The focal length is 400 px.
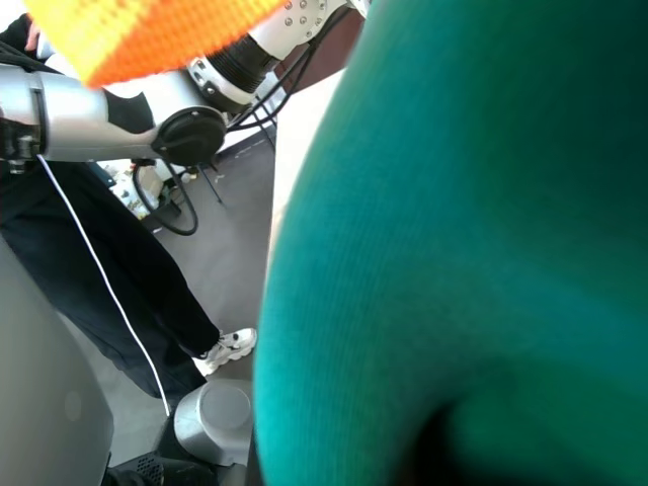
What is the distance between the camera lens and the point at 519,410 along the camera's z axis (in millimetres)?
62

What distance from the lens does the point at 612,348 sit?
0.06 m

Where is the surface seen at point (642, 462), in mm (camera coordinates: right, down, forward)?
(51, 35, 62)

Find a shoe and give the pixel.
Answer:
(228, 348)

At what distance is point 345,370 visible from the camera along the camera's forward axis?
0.06 m

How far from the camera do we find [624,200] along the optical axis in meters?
0.06

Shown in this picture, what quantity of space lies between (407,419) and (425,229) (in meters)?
0.04

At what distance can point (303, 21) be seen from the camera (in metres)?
0.28

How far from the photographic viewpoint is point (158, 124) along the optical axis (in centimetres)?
30.4

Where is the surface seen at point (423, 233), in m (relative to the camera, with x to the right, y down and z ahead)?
(0.016, -0.001, 0.062)

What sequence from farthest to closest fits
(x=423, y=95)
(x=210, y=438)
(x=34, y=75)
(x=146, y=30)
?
1. (x=210, y=438)
2. (x=34, y=75)
3. (x=146, y=30)
4. (x=423, y=95)

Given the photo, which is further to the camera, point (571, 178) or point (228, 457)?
point (228, 457)

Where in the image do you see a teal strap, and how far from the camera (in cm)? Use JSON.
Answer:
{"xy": [467, 253], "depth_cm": 6.2}

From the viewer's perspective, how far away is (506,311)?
2.40 inches

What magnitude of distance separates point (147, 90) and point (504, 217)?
12.08 inches

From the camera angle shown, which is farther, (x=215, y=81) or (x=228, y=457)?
(x=228, y=457)

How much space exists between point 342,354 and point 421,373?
1.3 cm

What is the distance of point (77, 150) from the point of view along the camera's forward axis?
29.7 centimetres
